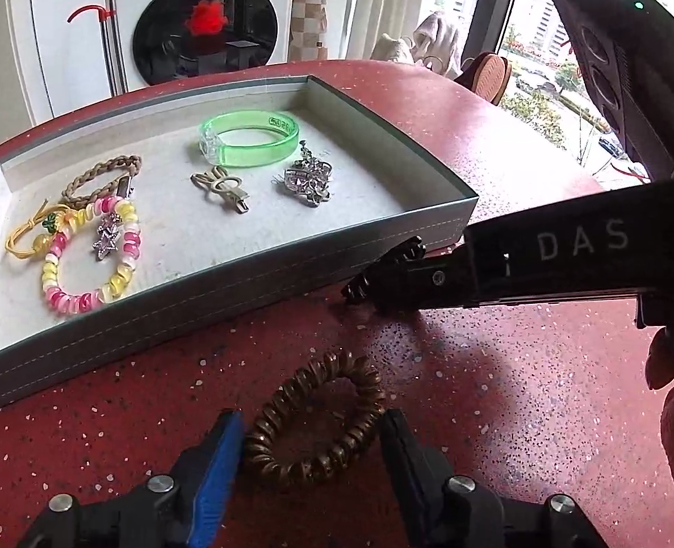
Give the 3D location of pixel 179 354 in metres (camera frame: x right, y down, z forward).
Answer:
(-0.066, 0.032, 0.133)

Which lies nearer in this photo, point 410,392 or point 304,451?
point 304,451

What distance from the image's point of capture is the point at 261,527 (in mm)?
94

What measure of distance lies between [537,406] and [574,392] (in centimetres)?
3.2

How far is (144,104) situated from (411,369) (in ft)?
0.90

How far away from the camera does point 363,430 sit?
0.11 m

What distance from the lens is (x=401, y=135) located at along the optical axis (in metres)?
0.22

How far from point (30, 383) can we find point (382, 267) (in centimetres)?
16.0

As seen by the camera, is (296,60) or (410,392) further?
(296,60)

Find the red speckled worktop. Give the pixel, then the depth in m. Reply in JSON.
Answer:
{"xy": [506, 404], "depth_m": 0.140}

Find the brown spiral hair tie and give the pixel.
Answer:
(317, 419)

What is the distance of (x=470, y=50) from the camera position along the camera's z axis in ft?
3.14

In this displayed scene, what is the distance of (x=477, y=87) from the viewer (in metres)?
0.75

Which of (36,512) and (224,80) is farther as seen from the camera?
(224,80)

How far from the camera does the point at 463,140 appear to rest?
32.6 centimetres

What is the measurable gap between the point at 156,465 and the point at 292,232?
0.13 meters

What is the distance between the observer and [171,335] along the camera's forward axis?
0.13 m

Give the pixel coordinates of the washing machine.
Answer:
[202, 13]

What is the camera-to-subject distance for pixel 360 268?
171 mm

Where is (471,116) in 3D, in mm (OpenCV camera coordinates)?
(171, -205, 392)
